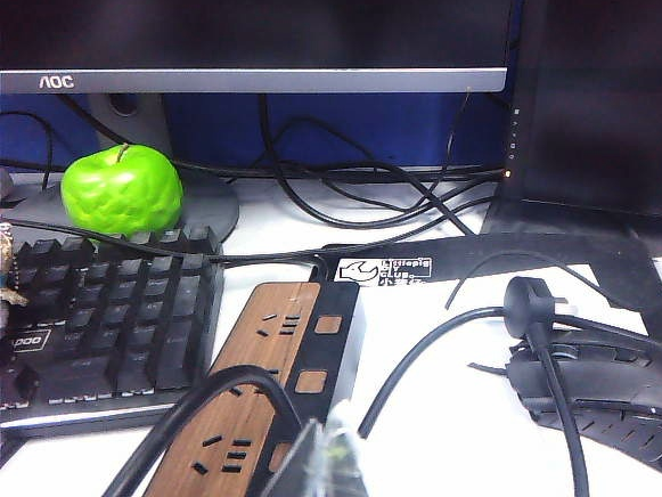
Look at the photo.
gripper advance to level with the green apple at (122,189) ... 25.3cm
the green apple at (122,189) side relative to gripper (left/right) ... left
distance, fingertips to the wood-faced power strip at (246,415) ... 16.4cm
fingertip plane to the black mouse at (621,393) ... 11.4cm
